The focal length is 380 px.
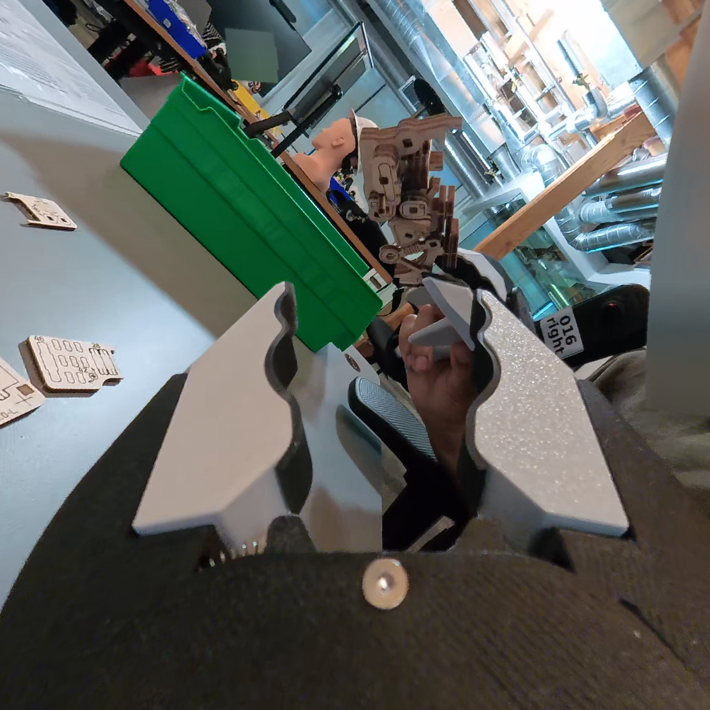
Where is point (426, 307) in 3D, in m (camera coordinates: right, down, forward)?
(0.059, -0.039, 0.297)

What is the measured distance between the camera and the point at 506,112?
12.214ft

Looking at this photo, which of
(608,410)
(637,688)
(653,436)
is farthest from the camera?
(653,436)

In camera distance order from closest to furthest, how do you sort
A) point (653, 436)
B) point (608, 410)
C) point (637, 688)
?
point (637, 688) < point (608, 410) < point (653, 436)

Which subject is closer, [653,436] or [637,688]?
[637,688]

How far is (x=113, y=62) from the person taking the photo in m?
2.527

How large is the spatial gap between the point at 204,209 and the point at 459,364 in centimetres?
29.1

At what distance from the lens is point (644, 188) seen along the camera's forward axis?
2.429 metres

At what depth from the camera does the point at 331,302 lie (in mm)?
420

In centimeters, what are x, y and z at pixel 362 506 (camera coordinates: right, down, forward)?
(0.9, 11.6, 30.8)

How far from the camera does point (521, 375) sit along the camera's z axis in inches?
3.48

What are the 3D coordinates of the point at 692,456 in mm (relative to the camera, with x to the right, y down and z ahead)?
(204, 61, 215)

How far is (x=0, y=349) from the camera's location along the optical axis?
6.46 inches

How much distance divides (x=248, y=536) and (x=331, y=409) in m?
0.315

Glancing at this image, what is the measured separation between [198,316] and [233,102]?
352.1 centimetres

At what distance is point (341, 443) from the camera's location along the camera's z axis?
0.351 metres

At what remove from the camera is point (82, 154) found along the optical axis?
12.72 inches

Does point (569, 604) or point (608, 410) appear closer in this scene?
point (569, 604)

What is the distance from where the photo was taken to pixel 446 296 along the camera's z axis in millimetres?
200

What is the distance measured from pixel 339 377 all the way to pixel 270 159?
326 mm

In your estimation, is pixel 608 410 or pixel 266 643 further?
pixel 608 410

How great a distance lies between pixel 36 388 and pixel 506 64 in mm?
4757

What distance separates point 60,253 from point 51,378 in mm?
96
